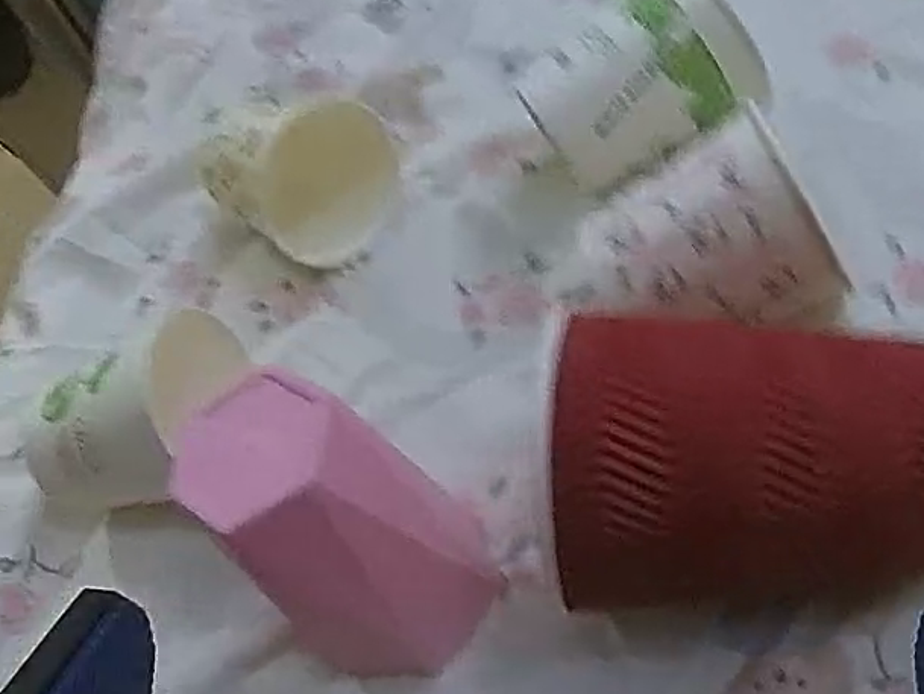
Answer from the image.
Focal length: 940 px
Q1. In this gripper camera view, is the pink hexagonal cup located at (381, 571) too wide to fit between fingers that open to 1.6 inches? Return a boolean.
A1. True

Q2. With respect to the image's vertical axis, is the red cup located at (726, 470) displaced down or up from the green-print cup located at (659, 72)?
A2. down

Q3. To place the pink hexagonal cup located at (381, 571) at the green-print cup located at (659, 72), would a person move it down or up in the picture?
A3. up

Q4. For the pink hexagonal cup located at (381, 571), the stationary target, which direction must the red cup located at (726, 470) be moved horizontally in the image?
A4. left

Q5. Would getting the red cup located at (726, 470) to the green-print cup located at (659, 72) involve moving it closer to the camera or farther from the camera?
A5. farther

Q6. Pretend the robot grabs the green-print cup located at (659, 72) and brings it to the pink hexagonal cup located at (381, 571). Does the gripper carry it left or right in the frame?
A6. left

